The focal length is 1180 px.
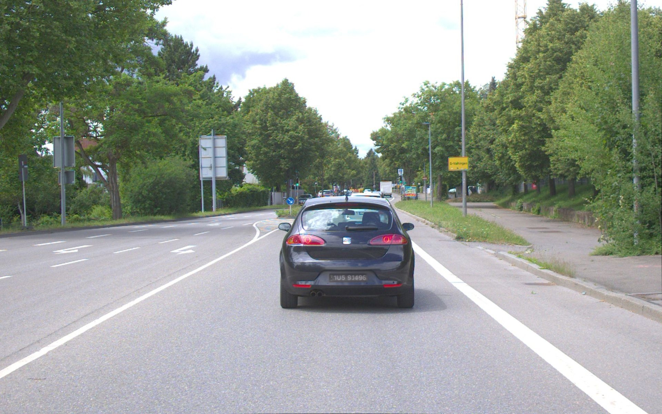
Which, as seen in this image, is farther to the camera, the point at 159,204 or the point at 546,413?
the point at 159,204

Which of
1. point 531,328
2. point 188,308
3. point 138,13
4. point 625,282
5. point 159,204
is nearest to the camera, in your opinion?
point 531,328

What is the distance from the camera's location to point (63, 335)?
12.6 m

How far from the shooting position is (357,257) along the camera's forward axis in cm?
1410

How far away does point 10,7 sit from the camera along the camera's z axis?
4214cm

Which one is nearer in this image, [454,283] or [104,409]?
[104,409]

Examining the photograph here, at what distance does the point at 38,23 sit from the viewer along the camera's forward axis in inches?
1645

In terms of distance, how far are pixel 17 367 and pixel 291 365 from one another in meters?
2.41

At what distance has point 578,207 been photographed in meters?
68.9

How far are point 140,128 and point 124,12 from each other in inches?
720

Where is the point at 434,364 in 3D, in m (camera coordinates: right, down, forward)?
(0.96, 1.45, 10.70)

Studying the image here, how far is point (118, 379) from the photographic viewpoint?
976 centimetres

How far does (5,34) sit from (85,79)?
230 inches

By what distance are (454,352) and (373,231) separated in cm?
384

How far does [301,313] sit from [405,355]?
11.9ft

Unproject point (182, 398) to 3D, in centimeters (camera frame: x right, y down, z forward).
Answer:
(-110, 146, 891)

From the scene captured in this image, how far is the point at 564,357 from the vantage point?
35.8 ft

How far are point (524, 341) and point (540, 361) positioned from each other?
4.77 feet

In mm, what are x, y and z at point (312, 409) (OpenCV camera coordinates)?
(-113, 1451, 8356)

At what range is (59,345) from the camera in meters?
11.9

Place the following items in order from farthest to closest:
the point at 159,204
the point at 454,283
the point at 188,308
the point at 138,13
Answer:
the point at 159,204 → the point at 138,13 → the point at 454,283 → the point at 188,308

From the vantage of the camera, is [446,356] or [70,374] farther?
[446,356]

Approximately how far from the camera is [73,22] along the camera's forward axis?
141 ft
